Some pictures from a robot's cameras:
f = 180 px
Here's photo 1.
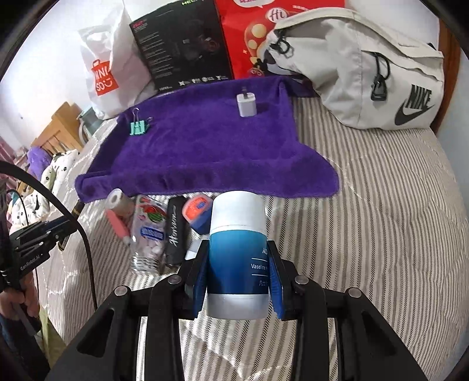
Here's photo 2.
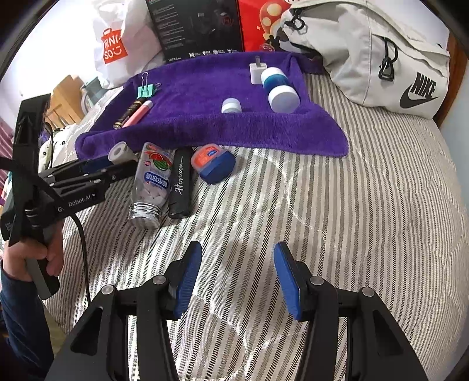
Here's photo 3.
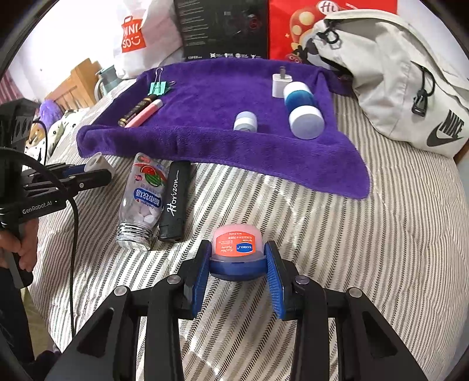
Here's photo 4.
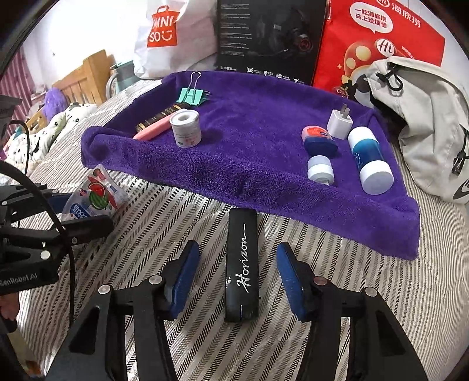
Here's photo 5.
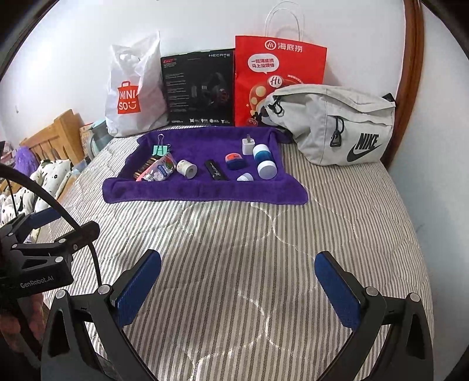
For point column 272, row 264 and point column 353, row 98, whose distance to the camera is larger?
point column 353, row 98
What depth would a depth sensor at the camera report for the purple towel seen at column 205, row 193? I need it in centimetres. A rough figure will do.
approx. 30 cm
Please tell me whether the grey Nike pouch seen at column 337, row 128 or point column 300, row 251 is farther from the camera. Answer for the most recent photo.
the grey Nike pouch seen at column 337, row 128
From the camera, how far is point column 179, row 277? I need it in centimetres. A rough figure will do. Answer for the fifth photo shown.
approx. 22 cm
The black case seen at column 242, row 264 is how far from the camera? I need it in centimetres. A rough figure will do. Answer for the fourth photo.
approx. 11 cm
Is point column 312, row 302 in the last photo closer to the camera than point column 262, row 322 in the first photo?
nope
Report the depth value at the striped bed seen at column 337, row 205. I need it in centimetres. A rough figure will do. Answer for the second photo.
approx. 14 cm
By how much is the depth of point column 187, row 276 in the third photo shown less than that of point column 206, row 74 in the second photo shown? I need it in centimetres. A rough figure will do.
19 cm
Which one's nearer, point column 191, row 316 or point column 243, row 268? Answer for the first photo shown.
point column 191, row 316
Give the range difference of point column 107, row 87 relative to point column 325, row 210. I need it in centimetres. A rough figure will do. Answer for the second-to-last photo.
approx. 23 cm
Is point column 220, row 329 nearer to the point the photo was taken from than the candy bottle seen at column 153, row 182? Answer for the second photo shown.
yep
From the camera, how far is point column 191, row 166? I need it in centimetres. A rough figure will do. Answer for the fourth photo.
approx. 13 cm
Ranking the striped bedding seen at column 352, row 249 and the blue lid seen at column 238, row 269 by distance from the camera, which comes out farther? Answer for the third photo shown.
the striped bedding
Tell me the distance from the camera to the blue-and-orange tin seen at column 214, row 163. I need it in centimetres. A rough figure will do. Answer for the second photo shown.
approx. 16 cm
